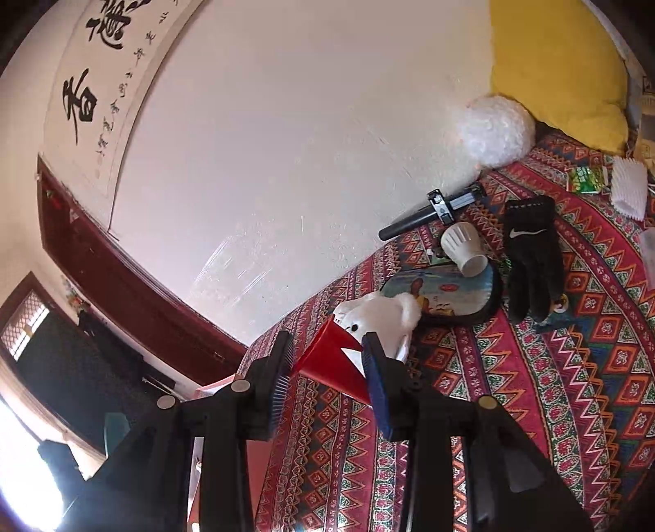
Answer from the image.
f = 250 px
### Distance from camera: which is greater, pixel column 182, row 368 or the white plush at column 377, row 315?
Pixel column 182, row 368, it's more distant.

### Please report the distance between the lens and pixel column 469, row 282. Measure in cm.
31.6 cm, roughly.

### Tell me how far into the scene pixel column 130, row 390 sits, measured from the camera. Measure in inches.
66.2 in or so.

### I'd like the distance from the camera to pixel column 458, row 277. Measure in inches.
Depth: 13.3 in.

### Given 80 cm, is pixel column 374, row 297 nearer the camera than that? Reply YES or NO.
YES

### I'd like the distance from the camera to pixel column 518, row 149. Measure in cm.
Close to 37.6 cm.

